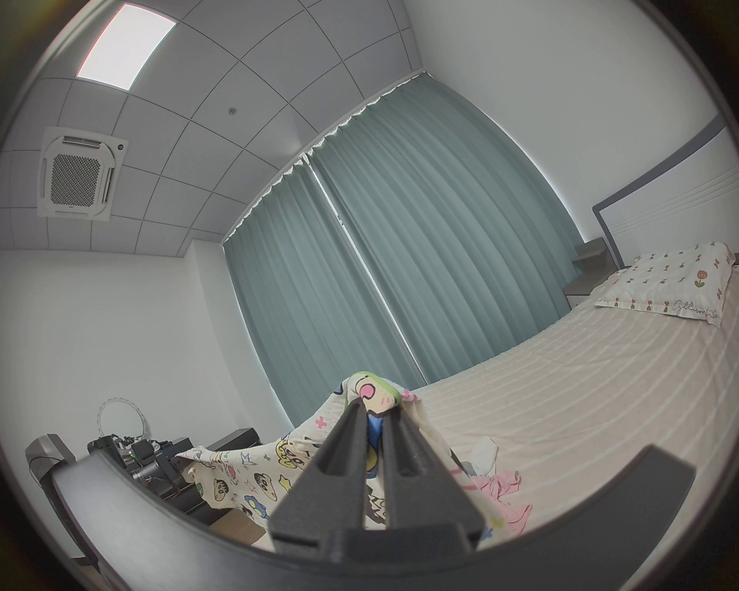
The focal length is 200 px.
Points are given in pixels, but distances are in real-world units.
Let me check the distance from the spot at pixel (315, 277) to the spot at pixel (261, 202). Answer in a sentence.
The distance from the spot at pixel (315, 277) to the spot at pixel (261, 202) is 130.2 centimeters.
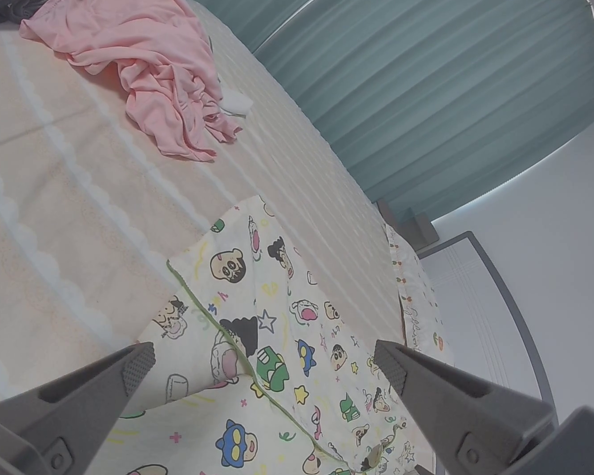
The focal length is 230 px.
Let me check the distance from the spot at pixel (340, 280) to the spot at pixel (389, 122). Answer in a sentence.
The distance from the spot at pixel (340, 280) to the spot at pixel (389, 122) is 122.5 centimeters.
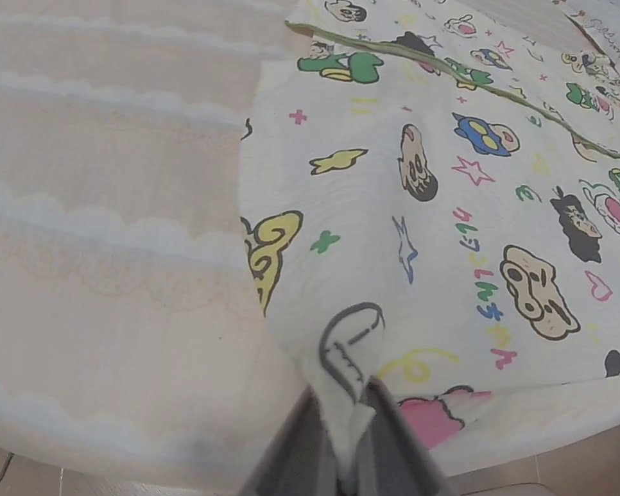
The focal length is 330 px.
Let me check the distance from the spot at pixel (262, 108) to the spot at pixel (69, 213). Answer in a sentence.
The distance from the spot at pixel (262, 108) to the spot at pixel (69, 213) is 10.8 centimeters.
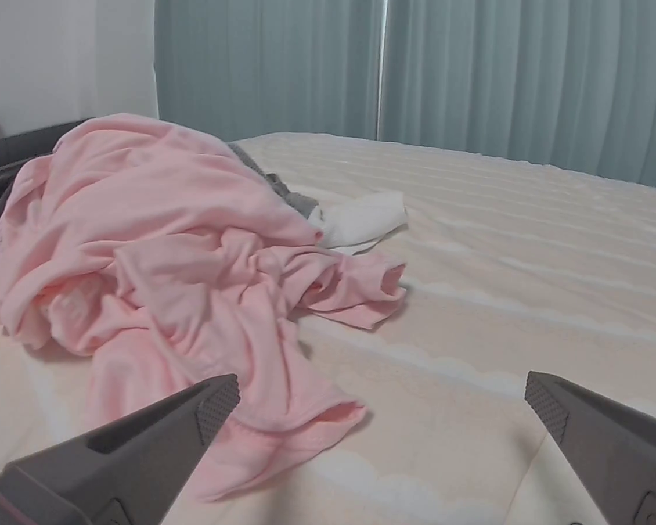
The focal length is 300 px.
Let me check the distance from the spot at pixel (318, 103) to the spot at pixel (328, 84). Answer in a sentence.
The distance from the spot at pixel (318, 103) to the spot at pixel (328, 84) is 10.5 centimeters.
